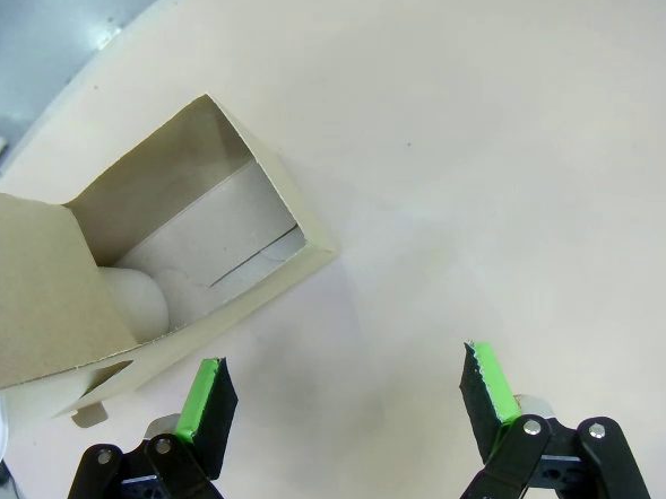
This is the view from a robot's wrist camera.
the carrier at [222, 242] range from camera (metres): 0.261
nearest to cam (the spot at [348, 145]|the spot at [558, 434]): spot at [558, 434]
the spot at [389, 114] ↔ the carrier at [222, 242] distance (metres): 0.136
dist the spot at [348, 145] to the spot at [456, 70] (metres): 0.089
the spot at [542, 236] camera depth (metres): 0.228
